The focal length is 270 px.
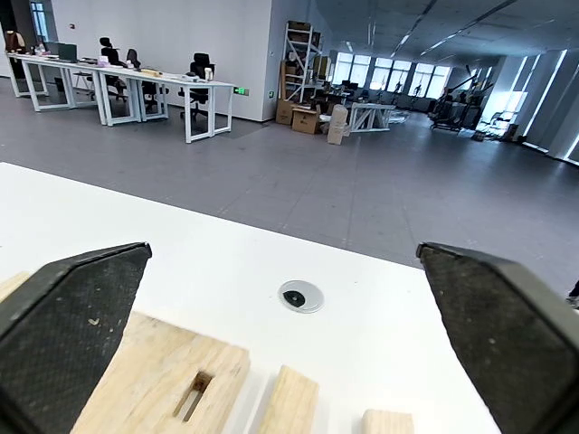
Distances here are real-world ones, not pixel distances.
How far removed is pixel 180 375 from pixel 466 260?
8.63 inches

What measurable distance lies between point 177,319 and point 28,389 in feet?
0.850

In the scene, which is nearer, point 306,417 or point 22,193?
point 306,417

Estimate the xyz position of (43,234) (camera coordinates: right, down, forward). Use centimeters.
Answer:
(-33.5, -0.1, 38.1)

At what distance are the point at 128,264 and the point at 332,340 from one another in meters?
0.255

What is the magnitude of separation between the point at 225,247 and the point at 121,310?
0.336 meters

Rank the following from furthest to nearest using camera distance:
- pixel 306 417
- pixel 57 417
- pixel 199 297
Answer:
pixel 199 297 > pixel 306 417 > pixel 57 417

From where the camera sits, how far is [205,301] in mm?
319

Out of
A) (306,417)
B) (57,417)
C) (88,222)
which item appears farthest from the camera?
(88,222)

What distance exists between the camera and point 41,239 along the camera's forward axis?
37.2 centimetres

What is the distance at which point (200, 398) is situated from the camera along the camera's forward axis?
21.4cm

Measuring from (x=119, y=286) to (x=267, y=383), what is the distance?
0.204m

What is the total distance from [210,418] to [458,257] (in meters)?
0.196

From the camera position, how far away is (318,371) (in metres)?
0.262

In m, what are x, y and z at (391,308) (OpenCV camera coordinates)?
(0.134, 0.093, 0.348)

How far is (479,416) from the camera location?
9.60 inches

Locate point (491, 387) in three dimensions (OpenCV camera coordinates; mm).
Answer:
(46, 34, 61)

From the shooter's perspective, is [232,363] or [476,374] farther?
[232,363]

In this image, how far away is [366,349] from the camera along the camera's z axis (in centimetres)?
29.0

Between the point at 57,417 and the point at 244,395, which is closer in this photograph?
the point at 57,417

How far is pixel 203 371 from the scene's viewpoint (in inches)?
8.68

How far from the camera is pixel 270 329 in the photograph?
0.972 ft

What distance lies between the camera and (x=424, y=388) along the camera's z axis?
261 mm
